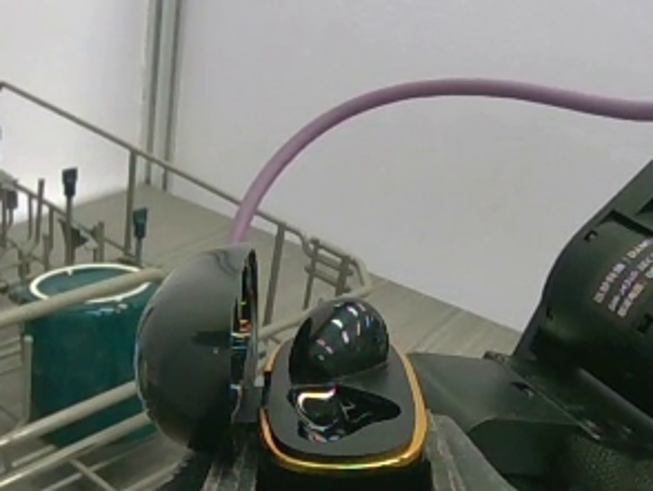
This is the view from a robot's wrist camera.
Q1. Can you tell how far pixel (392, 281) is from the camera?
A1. around 878mm

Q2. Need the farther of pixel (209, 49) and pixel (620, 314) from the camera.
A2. pixel (209, 49)

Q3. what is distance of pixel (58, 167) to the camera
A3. around 938mm

